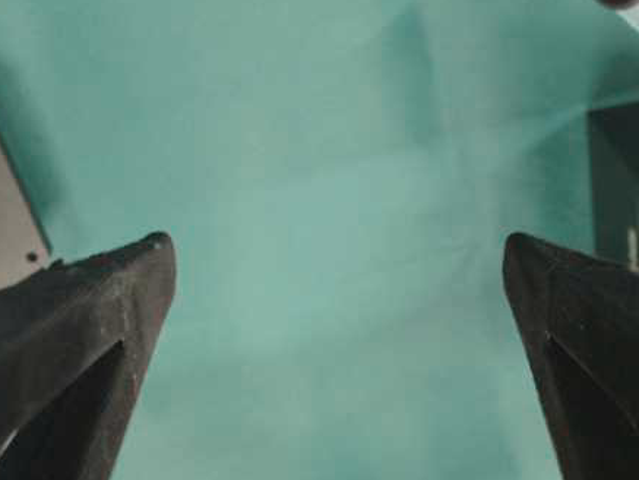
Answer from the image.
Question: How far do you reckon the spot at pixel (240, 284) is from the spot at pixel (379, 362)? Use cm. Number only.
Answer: 8.2

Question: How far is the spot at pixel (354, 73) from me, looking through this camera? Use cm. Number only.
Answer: 38.8

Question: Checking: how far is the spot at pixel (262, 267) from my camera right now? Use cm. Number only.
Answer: 43.2

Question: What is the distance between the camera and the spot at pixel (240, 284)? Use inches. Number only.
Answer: 17.2

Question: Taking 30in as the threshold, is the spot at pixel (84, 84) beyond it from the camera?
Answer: no

